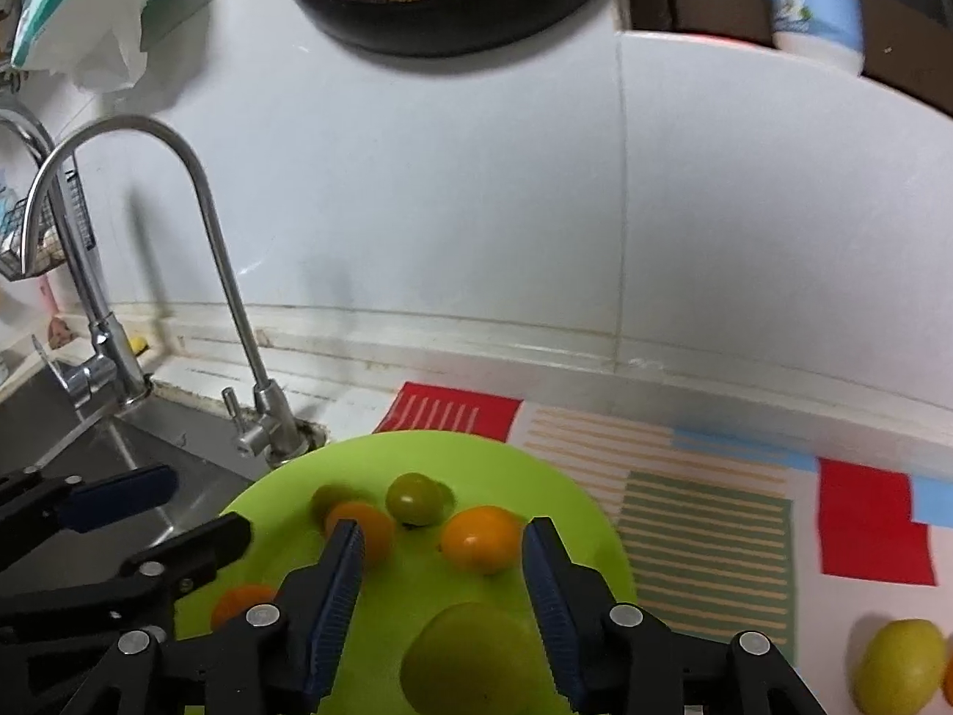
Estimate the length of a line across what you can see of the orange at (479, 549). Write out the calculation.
Actual span ≈ 3.1 cm
Edges: (477, 573), (483, 506)
Span in pixels = √((483 − 477)² + (573 − 506)²) = 67 px
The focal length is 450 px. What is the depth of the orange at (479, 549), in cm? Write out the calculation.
Depth = focal length × actual span / span in pixels = 450 × 3.1 / 67 = 20.8 cm
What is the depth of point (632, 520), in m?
0.225
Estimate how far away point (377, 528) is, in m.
0.219
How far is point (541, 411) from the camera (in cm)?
29.2
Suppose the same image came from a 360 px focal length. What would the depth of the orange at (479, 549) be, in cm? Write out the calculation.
Depth = focal length × actual span / span in pixels = 360 × 3.1 / 67 = 16.7 cm
